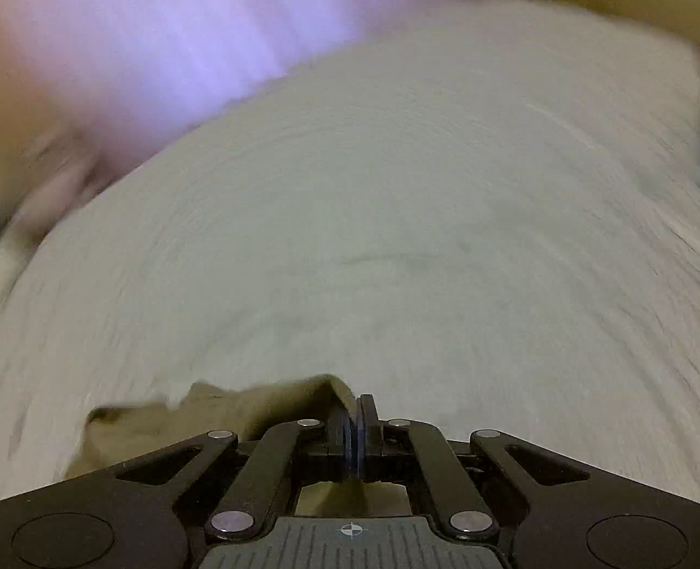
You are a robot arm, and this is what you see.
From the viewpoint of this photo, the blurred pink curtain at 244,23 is 44.7 inches away.
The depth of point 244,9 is 43.4 inches.
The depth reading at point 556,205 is 12.1 inches.
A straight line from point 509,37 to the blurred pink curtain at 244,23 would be 37.4 inches long.
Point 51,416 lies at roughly 15.2 inches from the camera.
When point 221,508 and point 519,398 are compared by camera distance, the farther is point 519,398.
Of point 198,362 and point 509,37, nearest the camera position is point 198,362.
